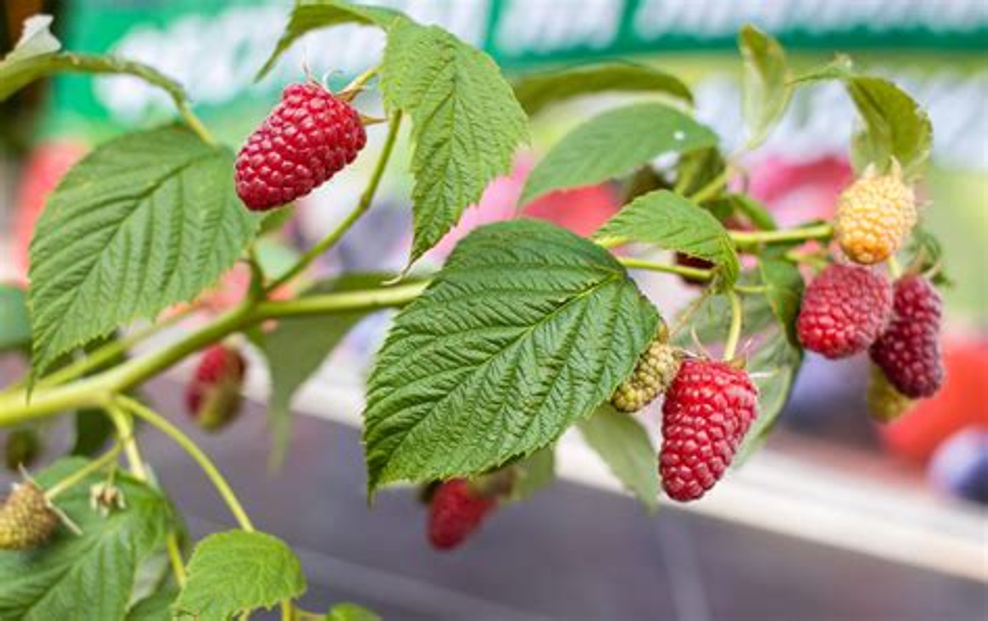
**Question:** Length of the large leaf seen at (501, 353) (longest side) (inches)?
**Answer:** roughly 2.4 inches

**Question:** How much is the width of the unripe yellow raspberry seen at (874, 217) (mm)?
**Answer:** roughly 16 millimetres

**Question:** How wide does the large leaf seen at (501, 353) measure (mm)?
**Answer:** roughly 38 millimetres

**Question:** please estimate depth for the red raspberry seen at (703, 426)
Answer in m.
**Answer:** roughly 0.397 metres

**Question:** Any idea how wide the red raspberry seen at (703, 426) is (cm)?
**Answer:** roughly 1.6 centimetres

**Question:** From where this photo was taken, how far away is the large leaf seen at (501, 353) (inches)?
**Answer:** roughly 15.6 inches

